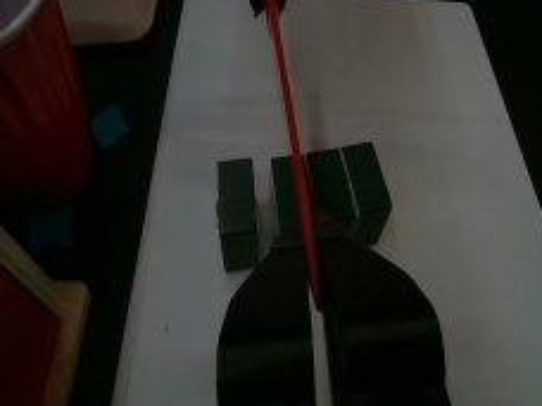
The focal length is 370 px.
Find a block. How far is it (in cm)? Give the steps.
Pixel: (248, 207)
Opposite edges: (219, 216), (255, 214)
Span in the image = √((255 - 219)² + (216 - 214)²) = 36 px
Physical span ≈ 1.9 cm
Distance = focal length × physical span / span in the image = 370 × 1.9 / 36 = 19.5 cm
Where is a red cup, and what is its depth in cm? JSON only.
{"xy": [20, 43], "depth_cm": 16.7}
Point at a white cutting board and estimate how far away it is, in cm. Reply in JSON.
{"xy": [402, 100], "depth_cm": 29.7}
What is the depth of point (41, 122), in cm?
19.5
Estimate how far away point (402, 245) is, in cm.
24.2
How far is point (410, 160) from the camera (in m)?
0.272
